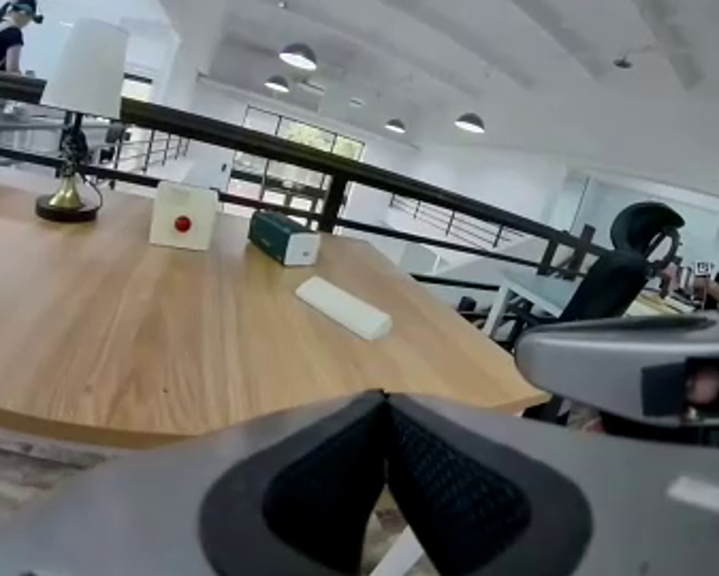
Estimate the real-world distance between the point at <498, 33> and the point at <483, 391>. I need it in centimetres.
I get 509.9 cm.
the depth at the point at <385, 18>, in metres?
It's 3.775 m away.
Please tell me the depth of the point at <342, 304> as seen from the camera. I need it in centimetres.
Roughly 53.2 cm.
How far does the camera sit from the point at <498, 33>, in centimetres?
I'd estimate 344.9 cm.
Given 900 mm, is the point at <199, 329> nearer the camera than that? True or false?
true
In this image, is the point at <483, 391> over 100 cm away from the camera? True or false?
false
